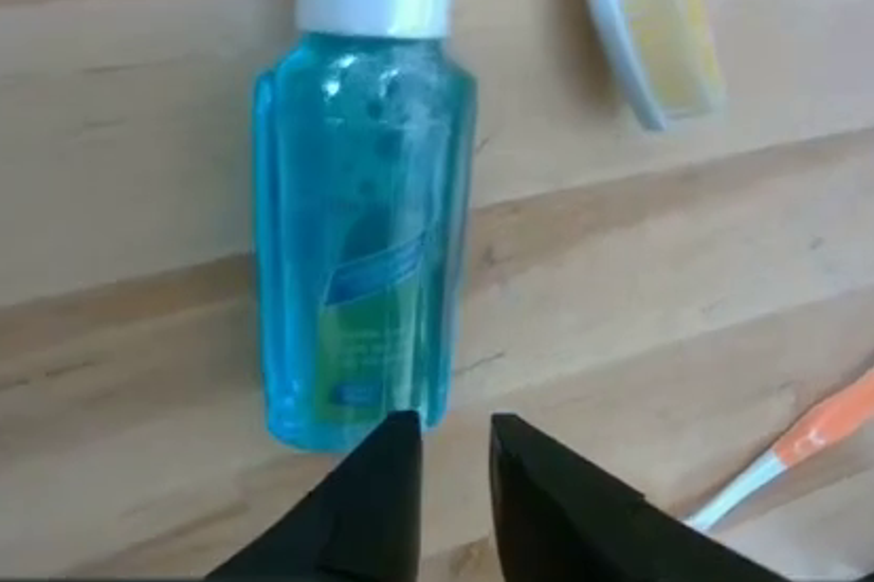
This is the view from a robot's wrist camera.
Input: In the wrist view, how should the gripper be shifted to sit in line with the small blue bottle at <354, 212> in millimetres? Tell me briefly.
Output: 16 mm to the left and 35 mm up, roughly.
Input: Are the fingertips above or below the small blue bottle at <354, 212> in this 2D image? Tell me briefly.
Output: The fingertips appear below the small blue bottle at <354, 212> in the 2D image.
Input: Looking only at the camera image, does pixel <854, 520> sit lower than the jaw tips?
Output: Yes.
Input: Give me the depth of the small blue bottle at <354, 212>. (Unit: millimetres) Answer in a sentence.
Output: The camera is 105 mm from the small blue bottle at <354, 212>.
